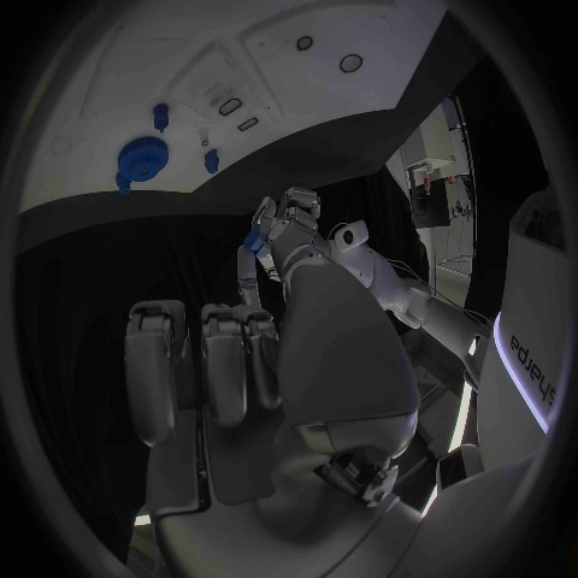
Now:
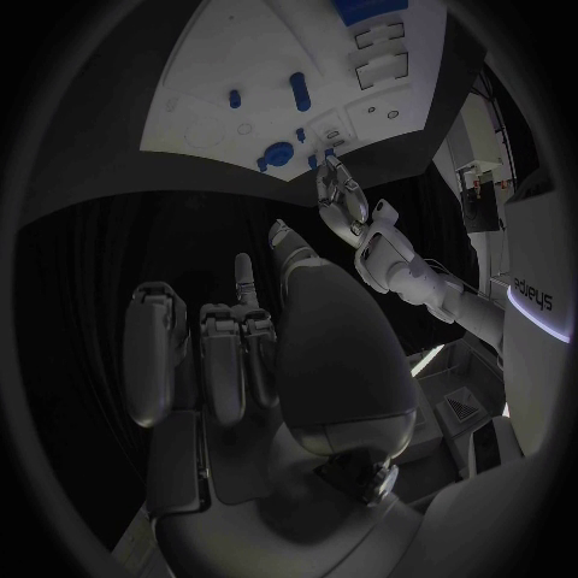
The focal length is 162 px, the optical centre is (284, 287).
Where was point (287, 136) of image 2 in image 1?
[143, 126]
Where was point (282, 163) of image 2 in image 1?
[150, 173]
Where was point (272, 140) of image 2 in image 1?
[121, 139]
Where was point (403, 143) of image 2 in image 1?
[361, 131]
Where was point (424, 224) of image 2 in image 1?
[372, 226]
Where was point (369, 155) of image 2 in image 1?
[307, 148]
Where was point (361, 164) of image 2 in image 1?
[298, 161]
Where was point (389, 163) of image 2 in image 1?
[337, 159]
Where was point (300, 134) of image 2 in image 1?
[160, 115]
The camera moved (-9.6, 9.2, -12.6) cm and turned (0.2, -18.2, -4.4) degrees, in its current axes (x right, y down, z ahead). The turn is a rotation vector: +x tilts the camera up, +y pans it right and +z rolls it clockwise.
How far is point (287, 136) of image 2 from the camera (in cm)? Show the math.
In image 1: (143, 126)
Lens distortion: too large to triangulate
Depth by eye: about 25.2 cm
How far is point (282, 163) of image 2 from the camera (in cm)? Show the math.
In image 1: (150, 173)
Lens distortion: too large to triangulate
Depth by eye: about 30.3 cm
